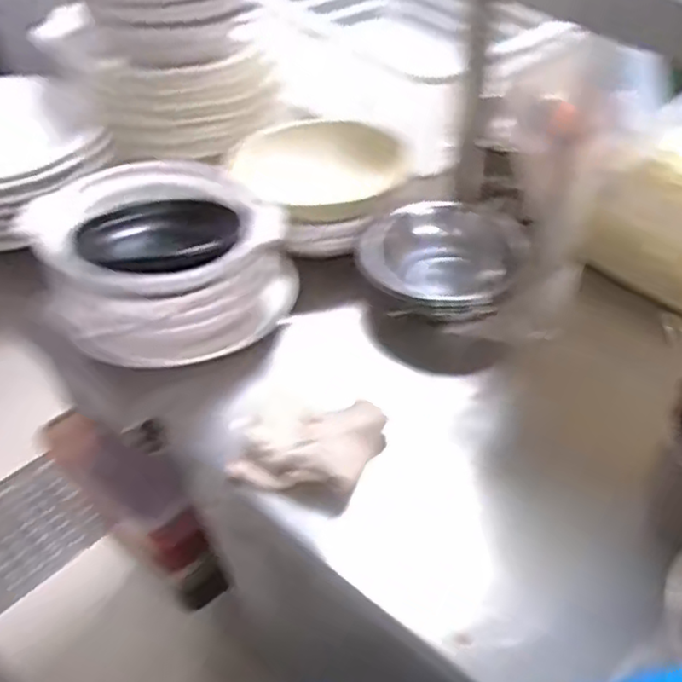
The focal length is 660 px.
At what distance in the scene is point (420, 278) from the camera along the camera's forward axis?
0.766 meters

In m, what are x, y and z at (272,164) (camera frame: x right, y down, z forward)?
(-0.072, -0.196, 0.852)

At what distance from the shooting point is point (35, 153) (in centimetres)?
98.5

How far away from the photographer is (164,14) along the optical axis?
0.874 meters

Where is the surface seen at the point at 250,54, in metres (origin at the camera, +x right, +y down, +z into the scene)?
(-0.105, -0.350, 0.959)

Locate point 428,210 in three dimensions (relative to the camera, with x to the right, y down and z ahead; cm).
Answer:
(10.2, -13.7, 77.2)

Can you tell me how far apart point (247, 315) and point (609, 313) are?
43.7 centimetres

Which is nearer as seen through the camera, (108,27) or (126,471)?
(108,27)

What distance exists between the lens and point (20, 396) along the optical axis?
1517mm

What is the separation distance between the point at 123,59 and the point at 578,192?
54.7 centimetres

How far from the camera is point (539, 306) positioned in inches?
33.06

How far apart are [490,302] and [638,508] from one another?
265 millimetres

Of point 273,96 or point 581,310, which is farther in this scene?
point 273,96

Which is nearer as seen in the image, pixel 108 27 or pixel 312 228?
pixel 312 228

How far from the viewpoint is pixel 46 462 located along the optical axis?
5.369 feet

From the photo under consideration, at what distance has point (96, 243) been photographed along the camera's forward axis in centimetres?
68.3

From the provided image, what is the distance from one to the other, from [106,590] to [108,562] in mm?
60

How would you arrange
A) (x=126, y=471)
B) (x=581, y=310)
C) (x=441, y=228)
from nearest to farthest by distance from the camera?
(x=441, y=228)
(x=581, y=310)
(x=126, y=471)

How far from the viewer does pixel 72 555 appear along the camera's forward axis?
1.464 metres

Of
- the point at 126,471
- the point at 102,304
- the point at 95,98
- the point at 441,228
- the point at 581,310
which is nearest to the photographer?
the point at 102,304

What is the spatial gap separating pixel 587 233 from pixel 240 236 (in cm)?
41.3

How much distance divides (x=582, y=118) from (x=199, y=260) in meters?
0.554

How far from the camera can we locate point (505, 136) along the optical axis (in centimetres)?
82.3
